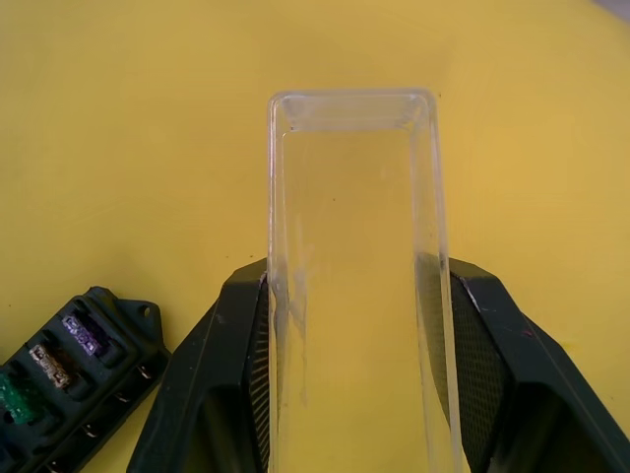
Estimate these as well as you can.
Which one is farther, camera-wise: the point at (91,367) or the point at (520,362)? the point at (91,367)
Along the viewing direction, how far away is the point at (486,318), in cm? about 7 cm
What distance is the point at (257,416) from the camera at, in cm? about 6 cm
The point at (260,308) and the point at (95,292): how much farther off is the second one, in cm? about 8 cm
Estimate the camera's range to the point at (587,410). Answer in cm. about 6 cm
